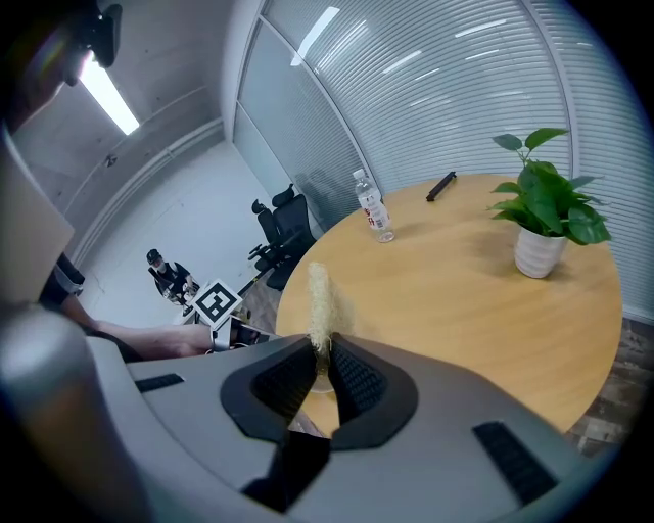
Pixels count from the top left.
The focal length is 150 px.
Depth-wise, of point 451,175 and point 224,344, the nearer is point 224,344.
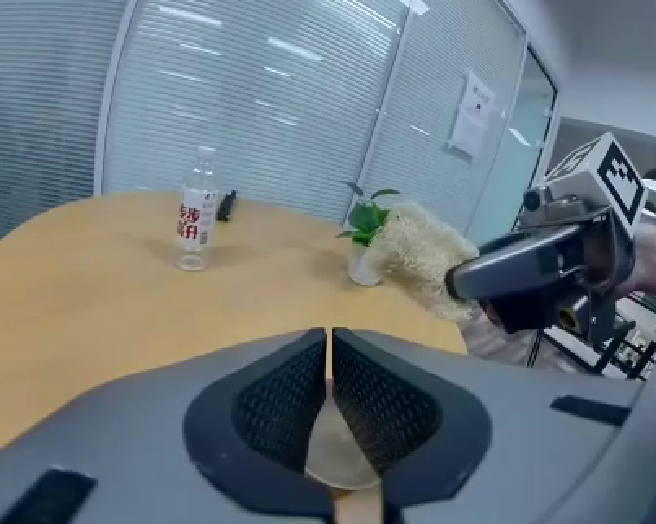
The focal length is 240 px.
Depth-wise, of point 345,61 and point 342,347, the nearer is point 342,347.
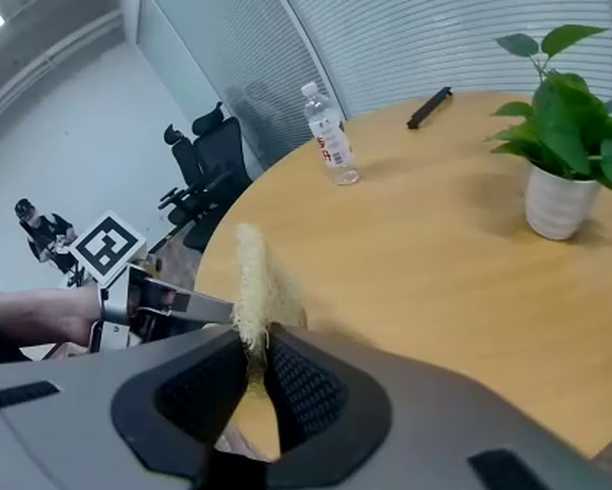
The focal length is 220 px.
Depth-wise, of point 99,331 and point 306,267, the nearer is point 99,331.
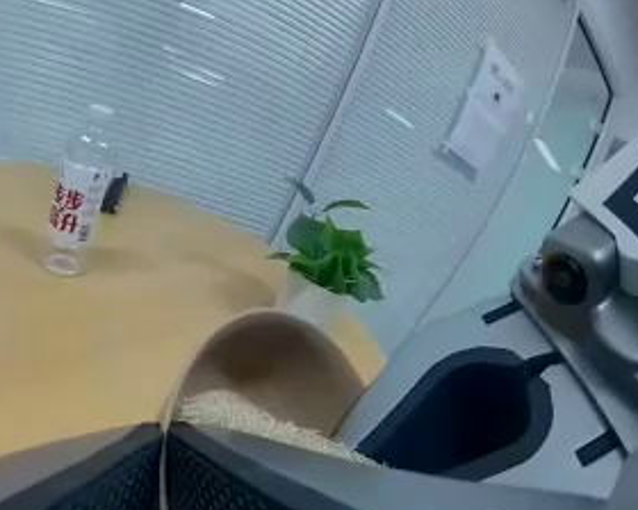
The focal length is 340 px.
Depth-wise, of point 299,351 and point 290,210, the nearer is point 299,351.
